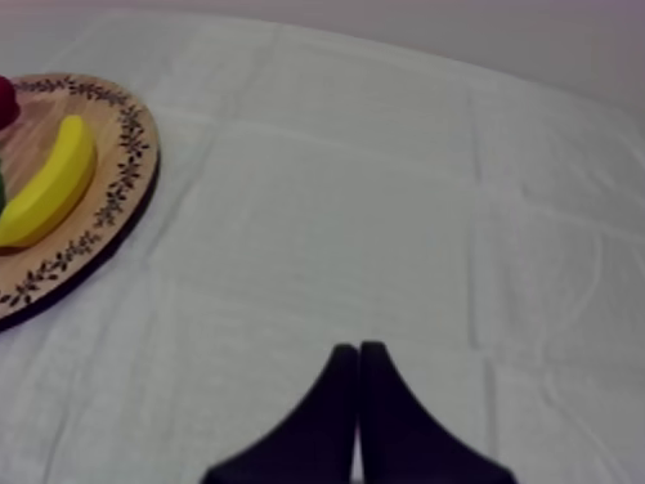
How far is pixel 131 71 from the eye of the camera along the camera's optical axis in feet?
1.538

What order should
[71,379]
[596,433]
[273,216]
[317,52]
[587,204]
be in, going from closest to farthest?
[71,379] → [596,433] → [273,216] → [587,204] → [317,52]

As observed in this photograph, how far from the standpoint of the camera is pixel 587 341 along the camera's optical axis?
0.333 meters

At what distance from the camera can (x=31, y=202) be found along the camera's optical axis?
0.952 feet

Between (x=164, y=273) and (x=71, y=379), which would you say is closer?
(x=71, y=379)

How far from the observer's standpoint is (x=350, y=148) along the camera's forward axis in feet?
1.417

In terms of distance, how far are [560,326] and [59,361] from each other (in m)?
0.341

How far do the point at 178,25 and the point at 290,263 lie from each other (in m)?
0.381

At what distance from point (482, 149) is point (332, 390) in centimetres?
42.9

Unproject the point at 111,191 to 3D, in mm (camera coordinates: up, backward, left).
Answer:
(36, -339, 154)

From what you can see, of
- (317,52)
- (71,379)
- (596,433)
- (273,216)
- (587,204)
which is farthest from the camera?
(317,52)

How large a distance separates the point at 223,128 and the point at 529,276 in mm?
284

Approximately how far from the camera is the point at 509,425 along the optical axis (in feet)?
0.924

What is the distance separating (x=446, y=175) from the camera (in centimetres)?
43.0

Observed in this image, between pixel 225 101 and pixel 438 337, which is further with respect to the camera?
pixel 225 101

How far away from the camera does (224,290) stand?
1.028 feet

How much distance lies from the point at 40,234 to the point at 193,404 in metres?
0.158

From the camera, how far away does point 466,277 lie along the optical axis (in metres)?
0.355

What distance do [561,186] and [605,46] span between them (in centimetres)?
25.9

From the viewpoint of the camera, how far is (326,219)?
37.0 centimetres

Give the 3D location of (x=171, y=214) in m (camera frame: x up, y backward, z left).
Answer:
(0.020, -0.348, 0.108)

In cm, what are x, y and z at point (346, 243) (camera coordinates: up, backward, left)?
(-0.1, -35.7, -1.7)

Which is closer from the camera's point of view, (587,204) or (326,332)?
(326,332)
